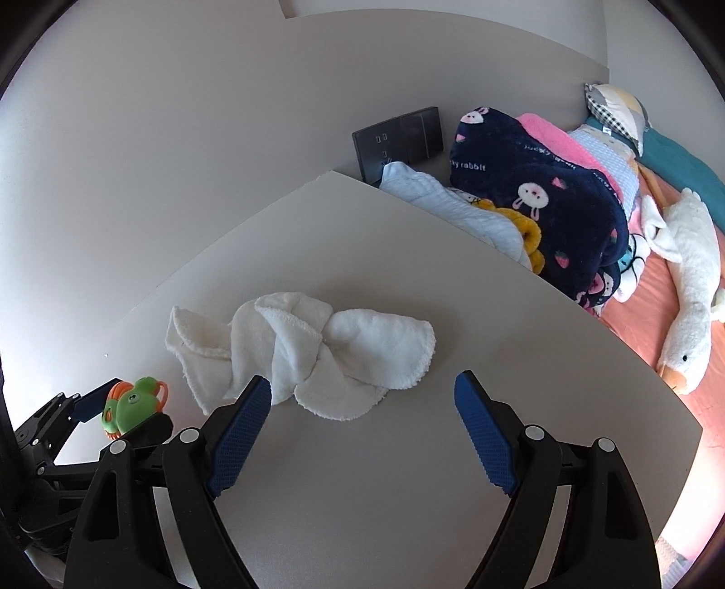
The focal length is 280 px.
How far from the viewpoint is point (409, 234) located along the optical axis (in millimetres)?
226

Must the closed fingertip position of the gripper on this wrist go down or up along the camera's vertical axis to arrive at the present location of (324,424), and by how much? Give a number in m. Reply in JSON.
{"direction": "down", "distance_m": 0.032}

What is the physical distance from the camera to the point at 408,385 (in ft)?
0.46

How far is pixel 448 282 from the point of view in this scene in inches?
7.41

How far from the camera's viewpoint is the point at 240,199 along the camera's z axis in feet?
0.93

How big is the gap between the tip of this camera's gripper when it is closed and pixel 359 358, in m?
0.02

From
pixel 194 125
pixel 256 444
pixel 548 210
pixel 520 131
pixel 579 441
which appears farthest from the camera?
pixel 520 131

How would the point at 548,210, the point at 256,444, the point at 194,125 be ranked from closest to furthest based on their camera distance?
the point at 256,444 → the point at 194,125 → the point at 548,210

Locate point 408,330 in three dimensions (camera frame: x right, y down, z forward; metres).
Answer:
(0.023, 0.013, 0.139)

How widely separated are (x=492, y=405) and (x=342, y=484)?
90 mm

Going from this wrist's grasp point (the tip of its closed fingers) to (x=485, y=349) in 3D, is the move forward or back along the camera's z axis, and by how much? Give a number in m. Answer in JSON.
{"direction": "forward", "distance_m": 0.025}

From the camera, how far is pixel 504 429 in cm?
7.4

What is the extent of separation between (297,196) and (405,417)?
271mm

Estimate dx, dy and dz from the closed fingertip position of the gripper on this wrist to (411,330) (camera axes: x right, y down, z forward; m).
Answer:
(0.023, -0.023, 0.010)

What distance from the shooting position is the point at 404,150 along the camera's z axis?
1.218ft

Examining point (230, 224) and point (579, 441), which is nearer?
point (579, 441)

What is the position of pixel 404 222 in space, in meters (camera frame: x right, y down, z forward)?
(0.037, -0.073, 0.237)

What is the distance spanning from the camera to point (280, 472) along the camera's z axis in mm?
132

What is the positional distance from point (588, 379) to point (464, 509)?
105mm

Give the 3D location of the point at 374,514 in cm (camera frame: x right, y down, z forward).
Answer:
(0.6, 10.6, 11.1)

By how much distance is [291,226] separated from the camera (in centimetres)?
26.9

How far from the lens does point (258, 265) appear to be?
0.24 m

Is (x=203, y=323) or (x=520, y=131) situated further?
(x=520, y=131)

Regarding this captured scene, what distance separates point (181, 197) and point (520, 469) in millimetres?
337

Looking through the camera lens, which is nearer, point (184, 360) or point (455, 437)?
point (184, 360)

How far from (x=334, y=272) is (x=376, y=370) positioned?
99 mm

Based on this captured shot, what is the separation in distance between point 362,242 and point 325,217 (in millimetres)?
60
